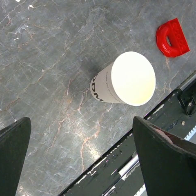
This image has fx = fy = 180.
I need to move sideways to line up with the cup at pixel column 123, row 79, and the move is 2.6 inches right.
Counting only the direction the gripper points, the cup at pixel column 123, row 79 is ahead of the jaw tips by 4.7 inches.
